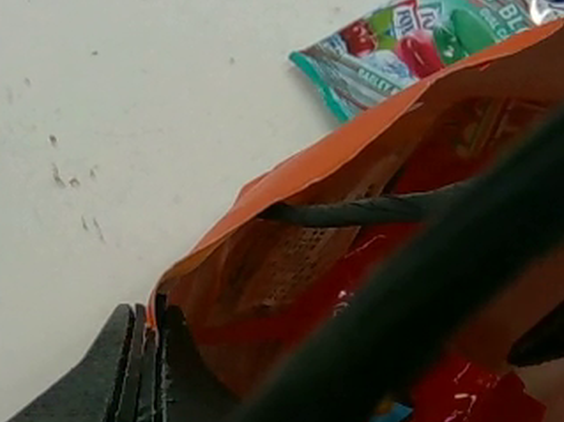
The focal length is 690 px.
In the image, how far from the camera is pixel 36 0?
0.508 metres

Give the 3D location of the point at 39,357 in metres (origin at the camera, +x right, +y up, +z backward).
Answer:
(-0.155, -0.094, -0.422)

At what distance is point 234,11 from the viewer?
47.7 centimetres

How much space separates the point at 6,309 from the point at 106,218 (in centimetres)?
9.1

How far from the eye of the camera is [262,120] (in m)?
0.448

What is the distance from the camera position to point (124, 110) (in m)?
0.467

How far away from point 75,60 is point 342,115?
20.0 centimetres

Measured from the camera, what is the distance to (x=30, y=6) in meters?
0.508

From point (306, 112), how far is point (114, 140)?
5.14 inches

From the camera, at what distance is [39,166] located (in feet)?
1.524

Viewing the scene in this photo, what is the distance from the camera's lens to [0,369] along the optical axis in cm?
42.4

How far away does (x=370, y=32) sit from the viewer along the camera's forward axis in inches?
16.97

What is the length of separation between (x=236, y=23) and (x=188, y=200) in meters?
0.128

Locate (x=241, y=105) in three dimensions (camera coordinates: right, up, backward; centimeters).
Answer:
(-2.8, 6.9, -45.5)

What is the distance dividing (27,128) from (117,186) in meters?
0.088

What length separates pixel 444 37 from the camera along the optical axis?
0.416 meters

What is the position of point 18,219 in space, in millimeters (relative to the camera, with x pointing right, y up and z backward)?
(-181, -6, -455)
